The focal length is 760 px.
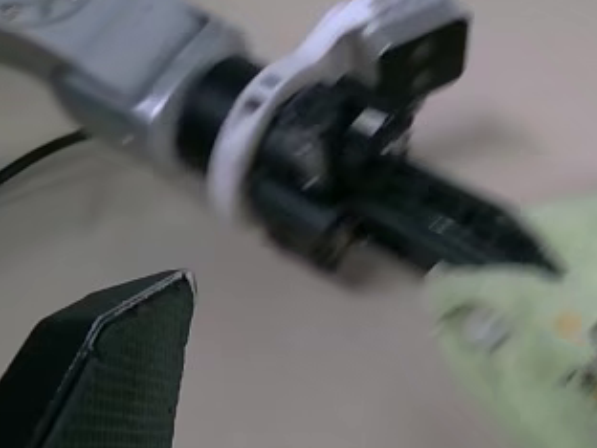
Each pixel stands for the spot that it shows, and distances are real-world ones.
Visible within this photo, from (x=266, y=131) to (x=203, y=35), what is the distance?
0.165ft

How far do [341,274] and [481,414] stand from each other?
0.271ft

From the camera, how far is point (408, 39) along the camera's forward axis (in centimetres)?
26.1

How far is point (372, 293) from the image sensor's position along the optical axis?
278mm

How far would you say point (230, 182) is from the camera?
26.0 cm

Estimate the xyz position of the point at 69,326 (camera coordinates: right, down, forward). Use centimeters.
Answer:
(-2.2, 1.0, 7.8)

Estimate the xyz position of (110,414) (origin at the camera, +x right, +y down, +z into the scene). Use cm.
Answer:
(-1.8, 1.8, 7.5)

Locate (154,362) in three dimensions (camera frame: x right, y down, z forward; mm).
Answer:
(-16, 16, 88)

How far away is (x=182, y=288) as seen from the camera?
0.331 ft

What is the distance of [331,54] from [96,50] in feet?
0.263

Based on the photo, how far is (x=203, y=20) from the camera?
0.285 m

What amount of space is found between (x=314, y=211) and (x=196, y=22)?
0.284ft

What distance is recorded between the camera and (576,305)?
23.6 cm

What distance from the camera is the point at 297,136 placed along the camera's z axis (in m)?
0.251

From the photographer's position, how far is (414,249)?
0.260 metres

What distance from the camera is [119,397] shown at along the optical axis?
7.7 centimetres

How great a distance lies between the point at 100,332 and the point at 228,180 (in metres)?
0.185

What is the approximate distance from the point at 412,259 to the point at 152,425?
18.8cm
